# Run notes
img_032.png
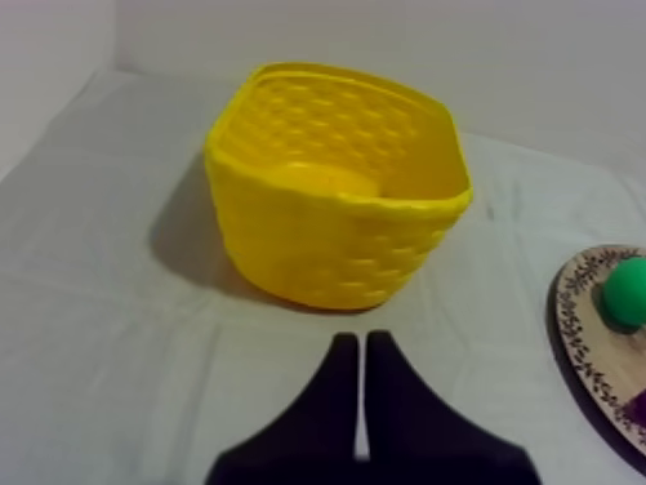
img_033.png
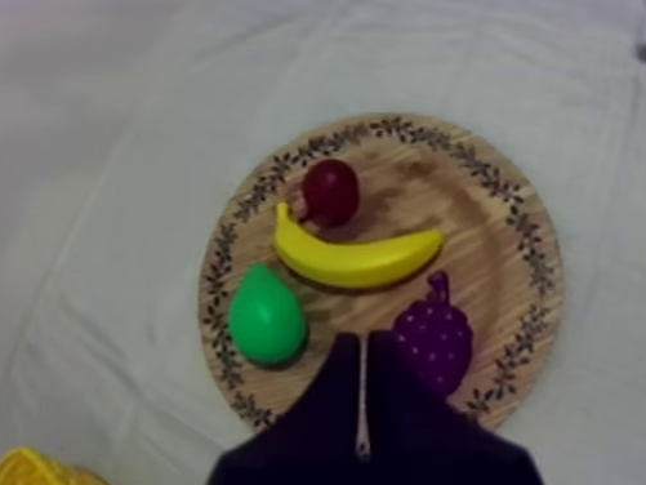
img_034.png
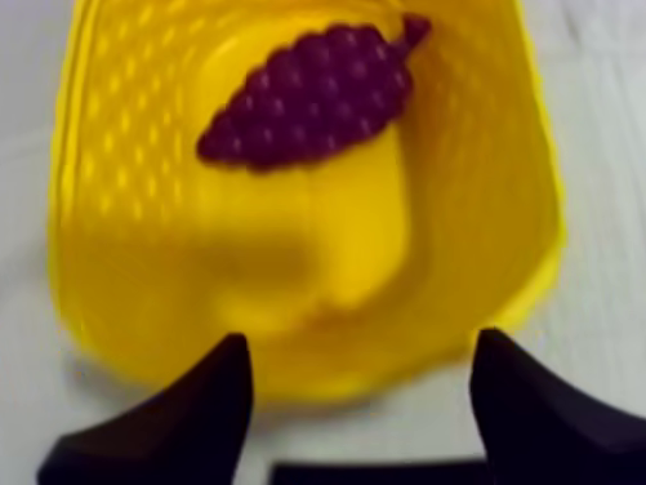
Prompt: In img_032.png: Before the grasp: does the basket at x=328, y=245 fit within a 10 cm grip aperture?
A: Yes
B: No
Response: B

